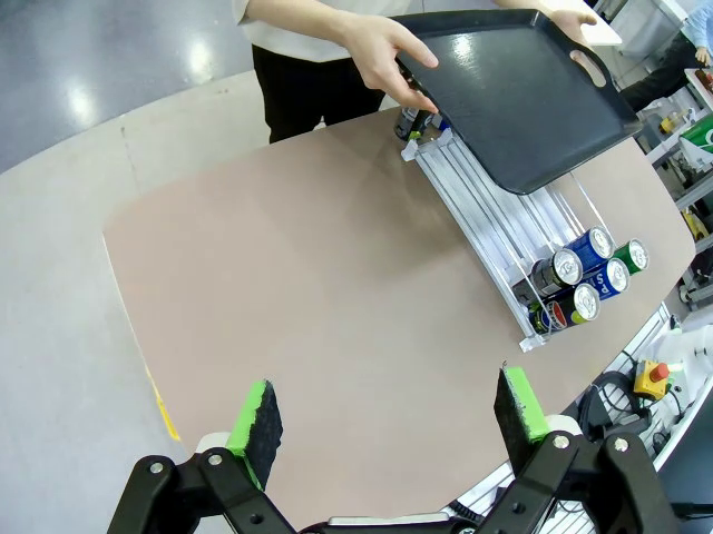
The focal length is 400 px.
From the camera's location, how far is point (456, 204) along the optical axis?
632 mm

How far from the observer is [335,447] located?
0.485m

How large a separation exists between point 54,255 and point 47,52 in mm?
1342

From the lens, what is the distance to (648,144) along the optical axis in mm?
2023

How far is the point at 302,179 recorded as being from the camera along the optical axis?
0.596 m

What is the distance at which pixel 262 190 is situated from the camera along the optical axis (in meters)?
0.576

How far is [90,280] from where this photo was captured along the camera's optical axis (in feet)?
4.157

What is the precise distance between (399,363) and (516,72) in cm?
45.7

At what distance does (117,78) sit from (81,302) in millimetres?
1124

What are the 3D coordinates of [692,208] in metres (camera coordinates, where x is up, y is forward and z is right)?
(0.393, 1.851, 2.082)

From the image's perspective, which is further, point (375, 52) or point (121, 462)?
point (121, 462)

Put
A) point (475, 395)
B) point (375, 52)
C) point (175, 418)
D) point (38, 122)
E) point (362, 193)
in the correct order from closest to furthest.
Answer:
point (375, 52), point (175, 418), point (475, 395), point (362, 193), point (38, 122)

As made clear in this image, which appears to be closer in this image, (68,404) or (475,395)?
(475,395)

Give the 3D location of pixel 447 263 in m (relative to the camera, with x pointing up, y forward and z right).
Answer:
(0.014, 0.604, 0.139)

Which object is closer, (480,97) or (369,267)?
(480,97)

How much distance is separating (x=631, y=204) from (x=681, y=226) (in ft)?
0.732

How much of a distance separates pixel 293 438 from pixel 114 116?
1.712m

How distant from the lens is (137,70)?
161.0 cm

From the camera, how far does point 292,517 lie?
0.443m

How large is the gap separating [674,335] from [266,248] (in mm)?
994

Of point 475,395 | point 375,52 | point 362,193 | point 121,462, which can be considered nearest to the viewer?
point 375,52

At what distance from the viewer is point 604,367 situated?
0.610 m

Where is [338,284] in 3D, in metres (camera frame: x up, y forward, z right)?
(-0.017, 0.556, -0.025)
